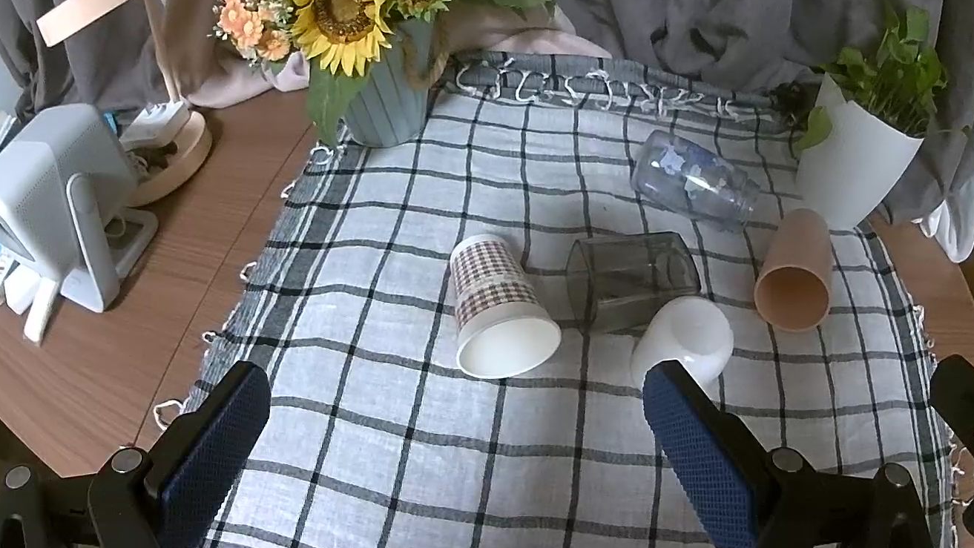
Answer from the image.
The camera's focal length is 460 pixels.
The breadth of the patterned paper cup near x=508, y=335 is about 6 cm.
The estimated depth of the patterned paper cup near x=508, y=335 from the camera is 30 cm.
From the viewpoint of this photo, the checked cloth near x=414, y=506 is 27 cm away.
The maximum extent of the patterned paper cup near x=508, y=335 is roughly 10 cm.
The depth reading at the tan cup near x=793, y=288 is 33 cm.
